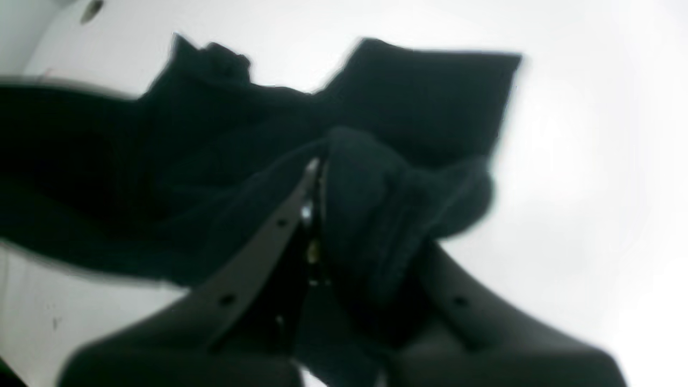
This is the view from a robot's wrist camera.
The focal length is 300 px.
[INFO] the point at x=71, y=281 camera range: 34.4 centimeters.
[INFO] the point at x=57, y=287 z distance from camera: 34.8 centimeters.
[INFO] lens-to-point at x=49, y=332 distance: 32.8 centimeters.
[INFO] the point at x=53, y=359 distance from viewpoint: 31.5 centimeters.
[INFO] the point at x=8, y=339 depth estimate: 34.6 centimeters.
